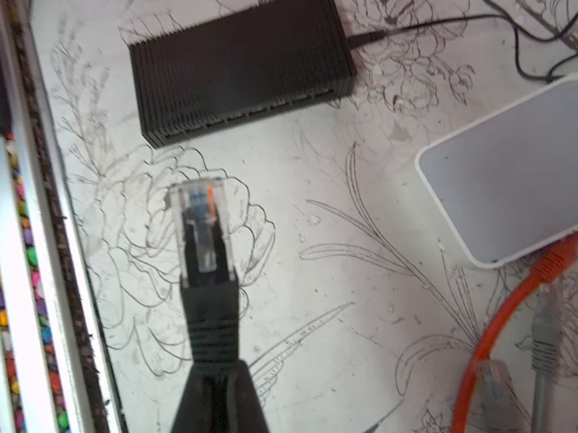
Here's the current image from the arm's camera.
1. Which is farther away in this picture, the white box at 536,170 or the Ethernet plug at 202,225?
The white box, I'd say.
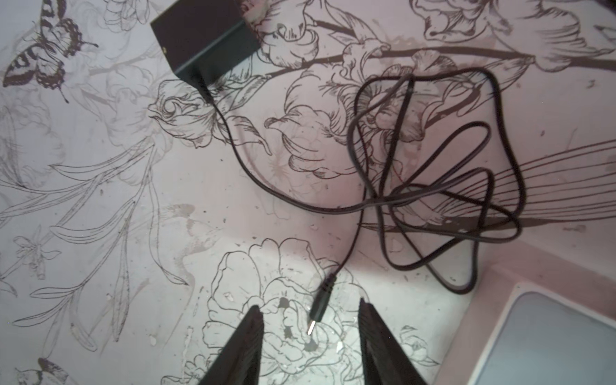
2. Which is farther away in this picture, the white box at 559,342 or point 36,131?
Point 36,131, I'd say.
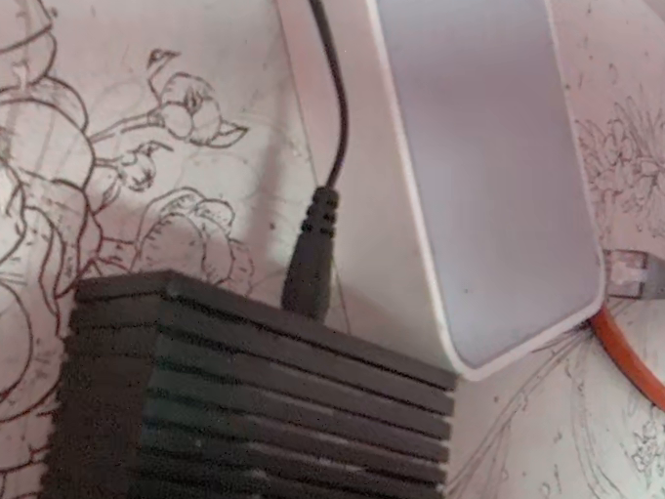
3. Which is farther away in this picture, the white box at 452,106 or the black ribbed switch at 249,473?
The white box, I'd say.
